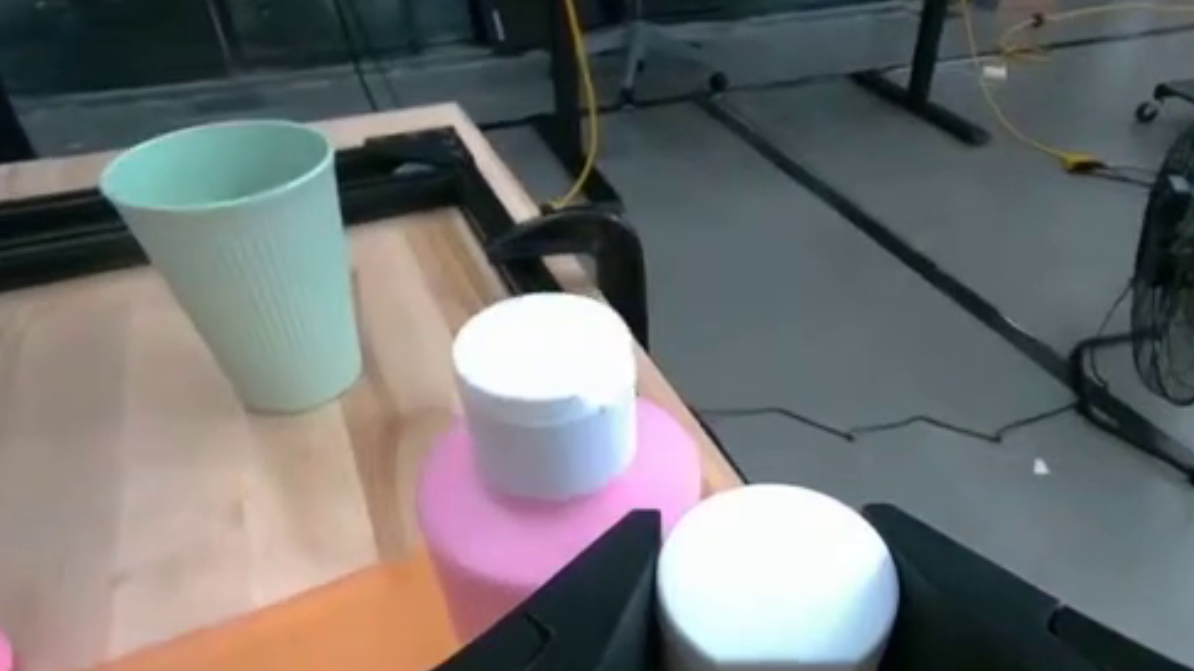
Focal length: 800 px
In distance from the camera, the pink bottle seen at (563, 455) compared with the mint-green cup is closer.
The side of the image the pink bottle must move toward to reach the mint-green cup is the left.
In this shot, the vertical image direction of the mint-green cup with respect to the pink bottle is up.
